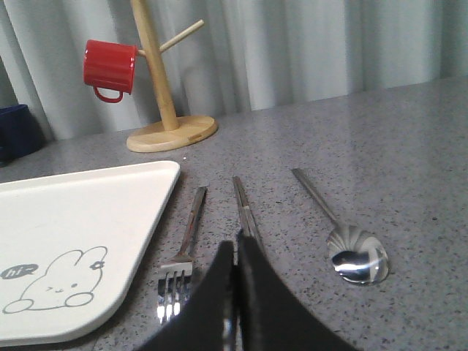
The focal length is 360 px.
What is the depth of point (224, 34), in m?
0.622
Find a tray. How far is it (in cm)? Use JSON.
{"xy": [77, 230], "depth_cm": 35.1}
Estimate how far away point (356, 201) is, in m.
0.315
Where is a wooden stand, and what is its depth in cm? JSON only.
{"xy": [176, 131], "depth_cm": 57.1}
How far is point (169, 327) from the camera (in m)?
0.069
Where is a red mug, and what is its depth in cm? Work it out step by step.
Pixel: (110, 61)
Opposite edges: (83, 68), (133, 75)
Span in the image = √((133 − 83)² + (75 − 68)²) = 50 px
Actual span ≈ 6.7 cm
Depth = focal length × actual span ÷ span in the image = 360 × 6.7 ÷ 50 = 48.2 cm
